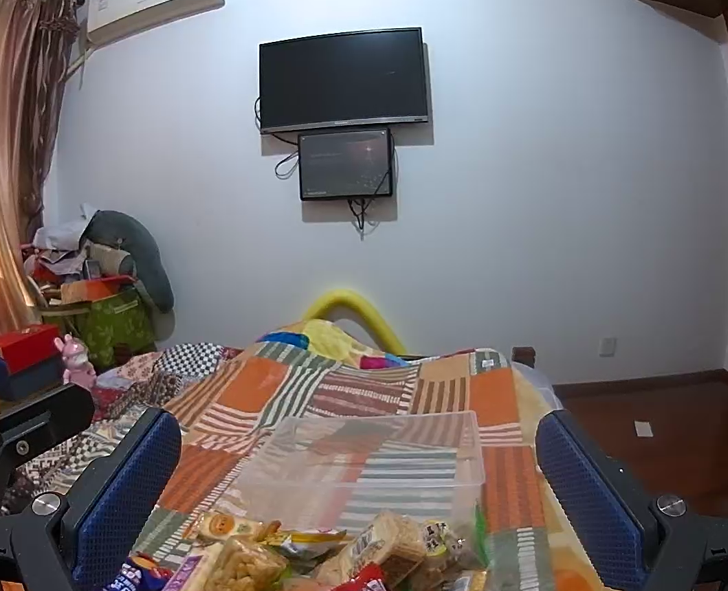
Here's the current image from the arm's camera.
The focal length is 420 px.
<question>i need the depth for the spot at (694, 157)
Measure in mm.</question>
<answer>approx. 1527 millimeters</answer>
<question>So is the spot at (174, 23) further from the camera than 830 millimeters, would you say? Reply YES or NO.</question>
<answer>YES</answer>
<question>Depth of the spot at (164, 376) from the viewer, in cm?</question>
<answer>approx. 123.2 centimeters</answer>
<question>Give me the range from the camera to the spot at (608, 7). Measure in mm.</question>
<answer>approx. 1439 millimeters</answer>
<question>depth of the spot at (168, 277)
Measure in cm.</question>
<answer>approx. 194.7 centimeters</answer>
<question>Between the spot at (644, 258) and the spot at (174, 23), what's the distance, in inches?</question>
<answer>approx. 101.5 inches</answer>
